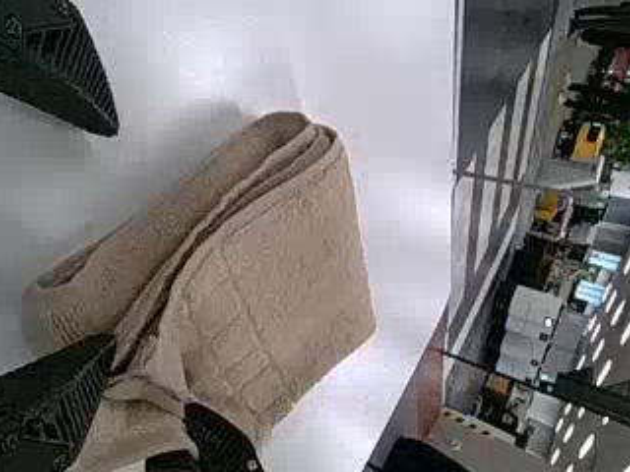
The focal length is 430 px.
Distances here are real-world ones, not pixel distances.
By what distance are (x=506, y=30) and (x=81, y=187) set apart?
4.404 meters

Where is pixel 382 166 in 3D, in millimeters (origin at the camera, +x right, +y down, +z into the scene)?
(68, -71, 439)

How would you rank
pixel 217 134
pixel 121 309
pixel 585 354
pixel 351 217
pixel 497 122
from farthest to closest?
pixel 585 354, pixel 497 122, pixel 351 217, pixel 217 134, pixel 121 309

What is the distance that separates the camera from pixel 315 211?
26.0 centimetres

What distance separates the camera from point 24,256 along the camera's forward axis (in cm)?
16.6

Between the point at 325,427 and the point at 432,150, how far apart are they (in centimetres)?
36.4

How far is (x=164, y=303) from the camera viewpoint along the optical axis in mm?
200

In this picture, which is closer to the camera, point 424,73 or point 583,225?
point 424,73

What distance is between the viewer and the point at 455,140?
339.8 cm

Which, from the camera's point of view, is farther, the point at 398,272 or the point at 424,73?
the point at 398,272

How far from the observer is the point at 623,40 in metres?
6.028

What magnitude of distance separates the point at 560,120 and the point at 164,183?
842.5 cm

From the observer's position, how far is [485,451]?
15.939 ft

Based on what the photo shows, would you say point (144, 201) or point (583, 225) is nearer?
point (144, 201)

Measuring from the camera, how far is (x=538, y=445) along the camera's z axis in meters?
7.235

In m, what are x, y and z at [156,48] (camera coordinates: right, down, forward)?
(-0.074, -0.088, 0.192)

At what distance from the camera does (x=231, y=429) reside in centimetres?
23.1

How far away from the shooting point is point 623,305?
7248mm

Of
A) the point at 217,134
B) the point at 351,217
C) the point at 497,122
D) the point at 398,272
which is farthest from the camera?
the point at 497,122

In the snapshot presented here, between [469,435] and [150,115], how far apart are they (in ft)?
18.706

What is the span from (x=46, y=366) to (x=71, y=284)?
0.135ft

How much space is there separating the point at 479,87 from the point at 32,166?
3.874 m

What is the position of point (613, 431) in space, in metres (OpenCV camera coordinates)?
(3.914, 2.586, 5.915)
